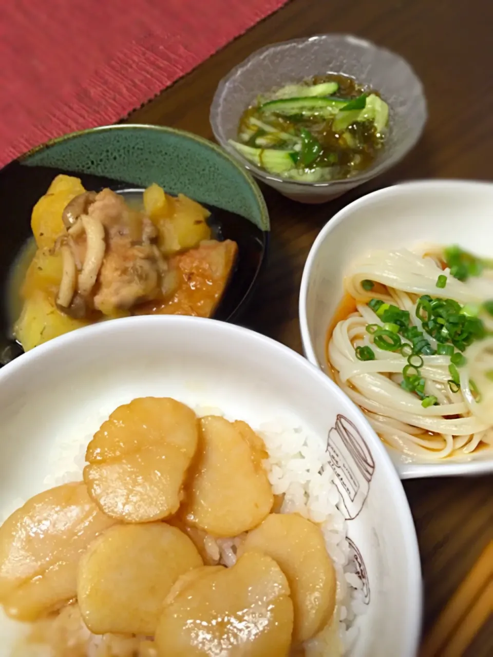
<question>Let's figure out how wide the sliced cucumber located at [304, 107] is. A rough figure will do. Tell me briefly.</question>
<answer>Probably around 1 cm.</answer>
<question>What width must the gripper clear to close on the glass dish located at [323, 63]? A rough figure will do. Tell me briefly.</question>
<answer>12 cm wide.</answer>
<question>Quick question, how long is the sliced cucumber located at [304, 107]? A rough figure will do. Tell me briefly.</question>
<answer>Maybe 5 cm.</answer>
